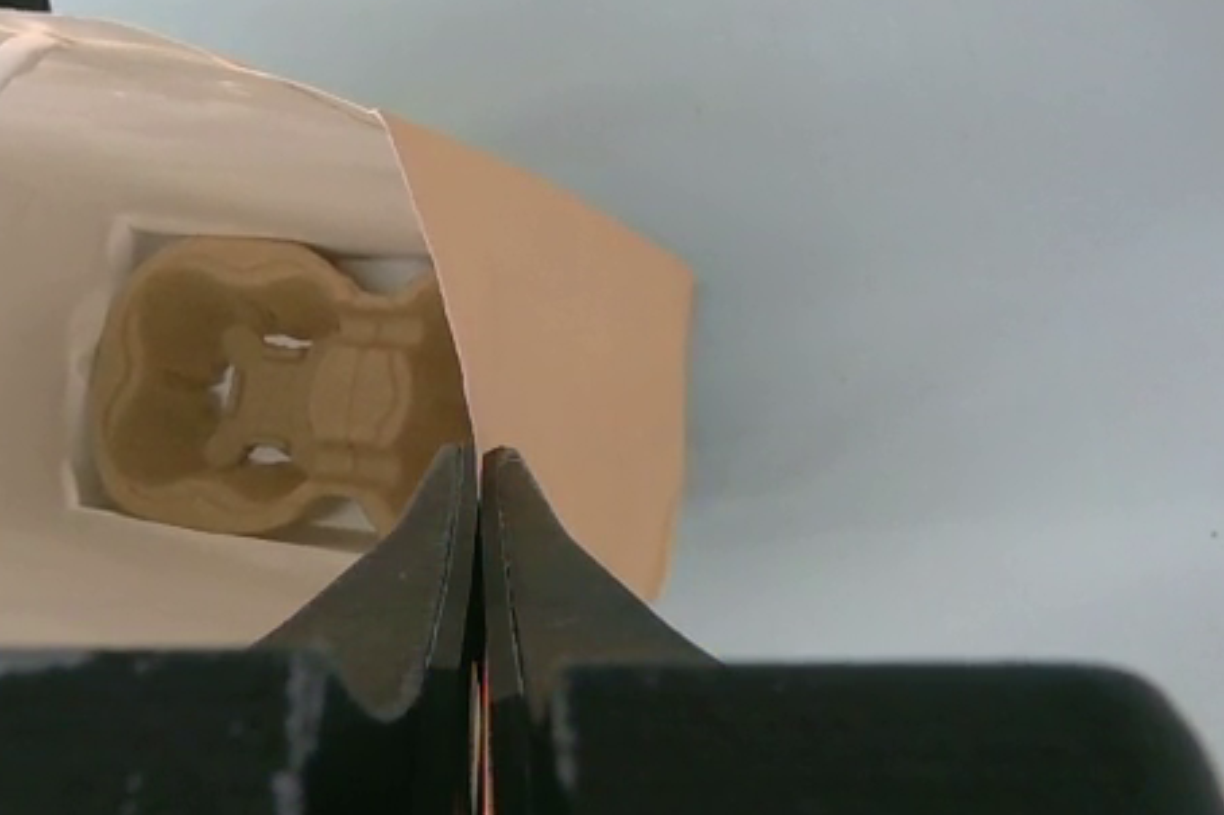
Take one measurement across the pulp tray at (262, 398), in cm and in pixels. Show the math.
True size ≈ 10.7 cm
Edge pixels: (266, 536), (294, 243)
Apparent size = √((294 − 266)² + (536 − 243)²) = 294 px
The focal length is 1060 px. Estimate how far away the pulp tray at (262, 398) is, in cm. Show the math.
Depth = focal length × true size / apparent size = 1060 × 10.7 / 294 = 38.6 cm
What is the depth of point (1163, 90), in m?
0.432
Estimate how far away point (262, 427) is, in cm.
39.6
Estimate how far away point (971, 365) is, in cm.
42.6
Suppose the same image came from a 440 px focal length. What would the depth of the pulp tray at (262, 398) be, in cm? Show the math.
Depth = focal length × true size / apparent size = 440 × 10.7 / 294 = 16.0 cm
